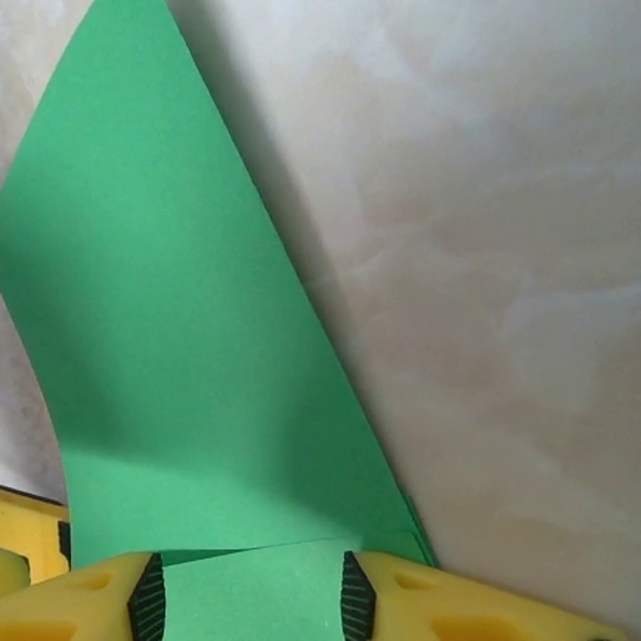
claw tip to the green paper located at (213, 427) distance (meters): 0.03
